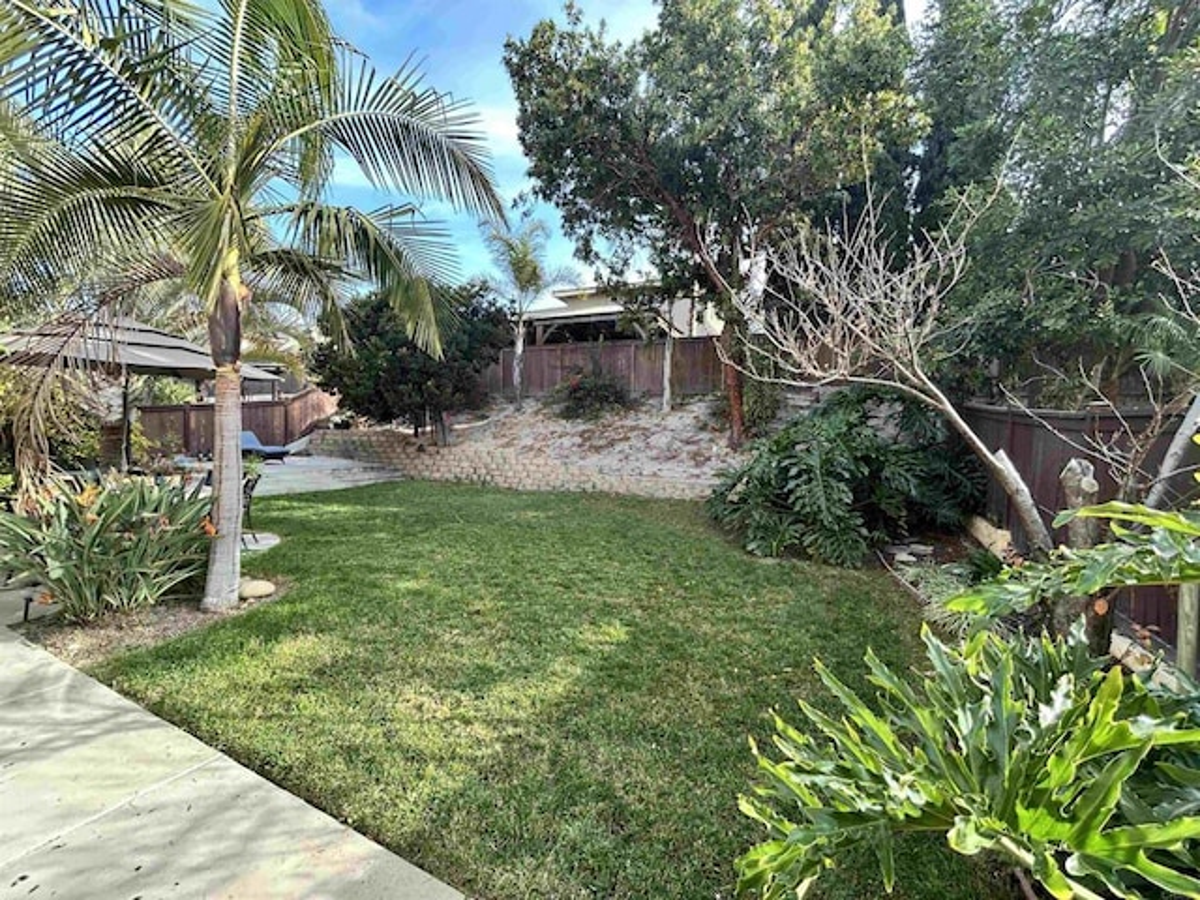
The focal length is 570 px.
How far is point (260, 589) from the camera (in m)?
4.906
